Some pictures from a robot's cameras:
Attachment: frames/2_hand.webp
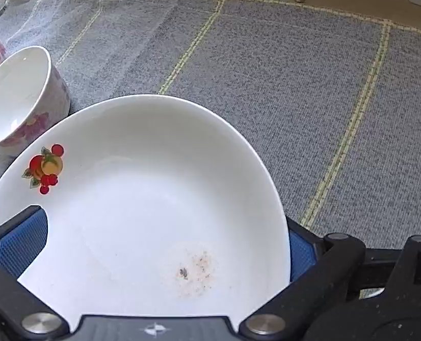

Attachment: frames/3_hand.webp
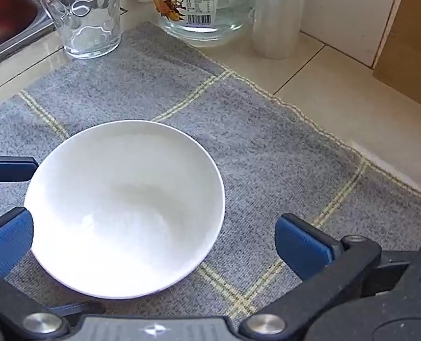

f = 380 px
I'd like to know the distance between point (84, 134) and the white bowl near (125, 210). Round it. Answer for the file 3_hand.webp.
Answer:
6cm
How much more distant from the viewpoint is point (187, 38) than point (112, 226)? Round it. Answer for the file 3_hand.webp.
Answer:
12cm
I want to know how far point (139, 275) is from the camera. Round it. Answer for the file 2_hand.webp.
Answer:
15cm
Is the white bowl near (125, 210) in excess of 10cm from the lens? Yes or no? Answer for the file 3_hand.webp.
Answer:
yes
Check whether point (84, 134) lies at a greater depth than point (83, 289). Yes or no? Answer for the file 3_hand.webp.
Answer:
yes
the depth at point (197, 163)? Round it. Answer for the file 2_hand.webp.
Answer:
15cm
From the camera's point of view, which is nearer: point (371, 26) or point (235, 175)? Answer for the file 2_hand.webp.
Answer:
point (235, 175)
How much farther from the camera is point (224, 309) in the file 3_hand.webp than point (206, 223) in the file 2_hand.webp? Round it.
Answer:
7cm
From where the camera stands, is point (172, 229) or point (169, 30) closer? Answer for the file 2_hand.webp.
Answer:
point (172, 229)
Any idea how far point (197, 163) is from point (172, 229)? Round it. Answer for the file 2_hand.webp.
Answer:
3cm
